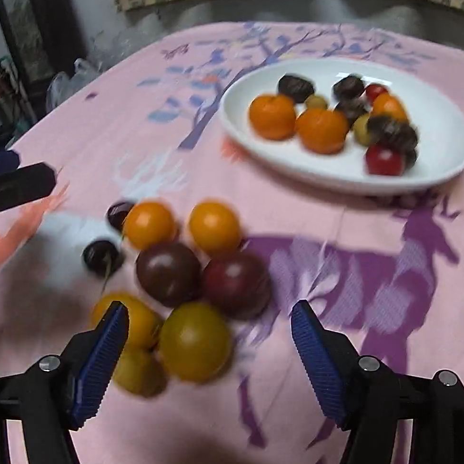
**Question:** i wonder if the yellow fruit at <194, 338> is wider than 7 centimetres
Format: JSON
**Answer:** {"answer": false}

